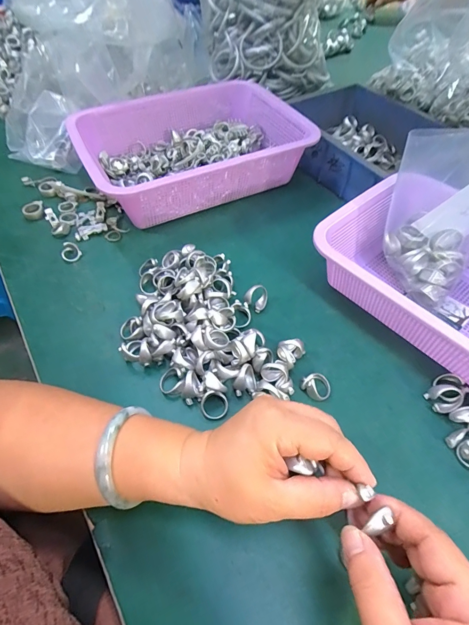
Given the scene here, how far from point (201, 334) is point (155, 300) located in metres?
0.071

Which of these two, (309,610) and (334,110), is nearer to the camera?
(309,610)

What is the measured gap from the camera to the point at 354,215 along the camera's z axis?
383 mm

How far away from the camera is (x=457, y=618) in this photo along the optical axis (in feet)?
0.511

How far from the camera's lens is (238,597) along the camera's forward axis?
23.4cm

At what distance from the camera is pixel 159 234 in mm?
455

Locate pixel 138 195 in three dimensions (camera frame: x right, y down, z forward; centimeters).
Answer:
(-10.8, -13.1, 38.5)

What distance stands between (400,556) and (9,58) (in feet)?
2.976

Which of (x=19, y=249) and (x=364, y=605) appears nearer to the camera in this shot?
(x=364, y=605)

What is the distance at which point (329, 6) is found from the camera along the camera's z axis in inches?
38.73

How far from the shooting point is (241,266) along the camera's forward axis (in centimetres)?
42.1

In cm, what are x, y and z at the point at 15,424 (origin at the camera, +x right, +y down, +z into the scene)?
(-15.3, 7.8, 23.9)

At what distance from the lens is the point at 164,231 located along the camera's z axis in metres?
0.460

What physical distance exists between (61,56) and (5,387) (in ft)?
1.805

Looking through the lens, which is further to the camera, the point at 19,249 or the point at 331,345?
the point at 19,249

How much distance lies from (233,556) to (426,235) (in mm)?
359

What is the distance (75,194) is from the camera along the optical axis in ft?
1.605

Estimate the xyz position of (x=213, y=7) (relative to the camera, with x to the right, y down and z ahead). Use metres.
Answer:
(-0.036, -0.531, 0.598)

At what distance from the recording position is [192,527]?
10.21 inches

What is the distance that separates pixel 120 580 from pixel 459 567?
0.210 m

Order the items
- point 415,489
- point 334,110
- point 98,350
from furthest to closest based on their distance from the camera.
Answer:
point 334,110, point 98,350, point 415,489

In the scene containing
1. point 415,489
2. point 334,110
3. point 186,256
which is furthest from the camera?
point 334,110

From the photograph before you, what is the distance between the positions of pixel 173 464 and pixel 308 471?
0.278ft
